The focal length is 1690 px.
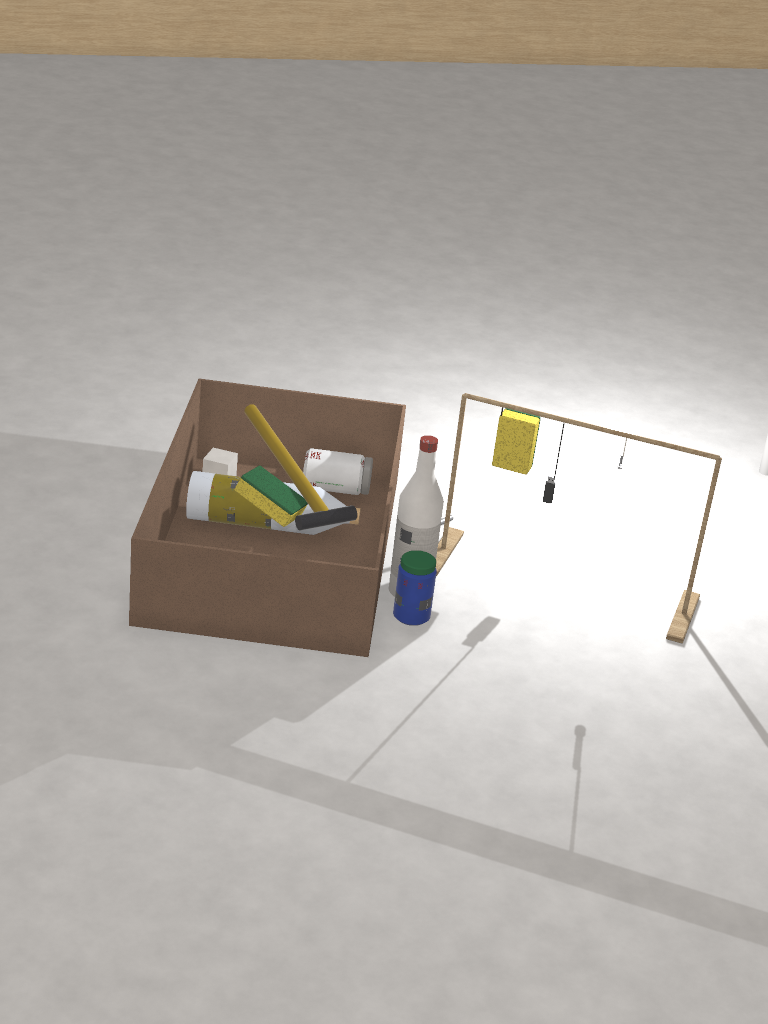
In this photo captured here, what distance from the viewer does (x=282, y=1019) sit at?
2096 millimetres

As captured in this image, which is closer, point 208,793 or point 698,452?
point 208,793

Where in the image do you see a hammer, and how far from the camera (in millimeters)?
(300, 481), 3026 millimeters

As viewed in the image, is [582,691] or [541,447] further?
[541,447]

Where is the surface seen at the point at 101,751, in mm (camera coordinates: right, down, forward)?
(-420, 356, 2507)

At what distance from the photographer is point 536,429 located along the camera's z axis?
292.1 centimetres

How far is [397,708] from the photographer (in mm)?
2670

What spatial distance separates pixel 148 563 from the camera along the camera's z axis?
2.73m

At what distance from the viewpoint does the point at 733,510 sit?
3338 mm

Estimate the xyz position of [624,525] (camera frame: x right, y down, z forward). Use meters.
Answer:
(0.462, 0.026, 3.244)

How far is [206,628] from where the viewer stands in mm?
2782

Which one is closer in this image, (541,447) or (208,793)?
(208,793)

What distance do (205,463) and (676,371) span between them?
124.1cm

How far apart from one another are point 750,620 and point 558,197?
214.3 cm

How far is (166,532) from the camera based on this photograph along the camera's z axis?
9.949 feet

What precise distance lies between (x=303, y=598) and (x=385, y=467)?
1.983ft

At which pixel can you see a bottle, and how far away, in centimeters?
(418, 510), 284.6 centimeters

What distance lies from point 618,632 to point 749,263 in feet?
6.29

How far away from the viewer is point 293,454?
3.28 m
